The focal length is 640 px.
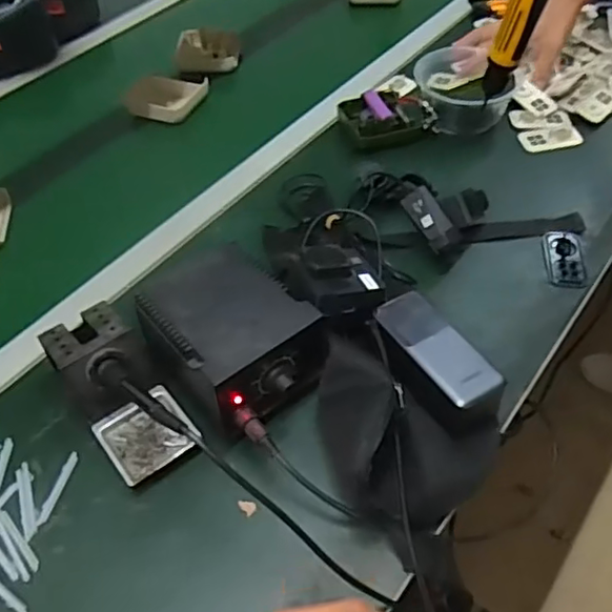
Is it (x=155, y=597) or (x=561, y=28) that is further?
(x=561, y=28)

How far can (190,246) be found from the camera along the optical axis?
73.1 cm

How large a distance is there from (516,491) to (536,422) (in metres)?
0.147

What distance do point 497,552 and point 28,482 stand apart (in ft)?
3.018

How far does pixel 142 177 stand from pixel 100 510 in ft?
1.608

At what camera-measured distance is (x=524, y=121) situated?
86.5cm

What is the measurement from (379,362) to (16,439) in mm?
332

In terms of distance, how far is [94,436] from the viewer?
557 mm

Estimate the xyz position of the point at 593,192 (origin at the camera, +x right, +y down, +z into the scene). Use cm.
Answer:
(36.5, -14.4, 81.6)

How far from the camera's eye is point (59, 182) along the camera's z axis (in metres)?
0.840

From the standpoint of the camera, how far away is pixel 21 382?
616mm

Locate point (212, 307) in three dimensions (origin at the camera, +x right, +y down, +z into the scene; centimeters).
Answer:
(-8.0, 0.1, 55.3)

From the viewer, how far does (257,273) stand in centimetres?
58.3

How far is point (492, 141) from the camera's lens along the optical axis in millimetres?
857

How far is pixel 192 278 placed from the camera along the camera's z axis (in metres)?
0.587

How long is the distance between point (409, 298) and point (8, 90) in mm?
824

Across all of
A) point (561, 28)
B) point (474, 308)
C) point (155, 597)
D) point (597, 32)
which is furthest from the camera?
point (597, 32)

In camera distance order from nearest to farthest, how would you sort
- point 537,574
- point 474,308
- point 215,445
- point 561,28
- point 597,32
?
point 215,445, point 474,308, point 561,28, point 597,32, point 537,574

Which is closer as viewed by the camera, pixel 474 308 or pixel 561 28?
pixel 474 308

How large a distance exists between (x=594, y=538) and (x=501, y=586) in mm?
230

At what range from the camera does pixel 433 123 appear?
83.6 centimetres

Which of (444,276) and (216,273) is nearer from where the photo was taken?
(216,273)

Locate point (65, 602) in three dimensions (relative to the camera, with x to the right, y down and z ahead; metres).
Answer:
(-0.181, 0.223, 0.483)
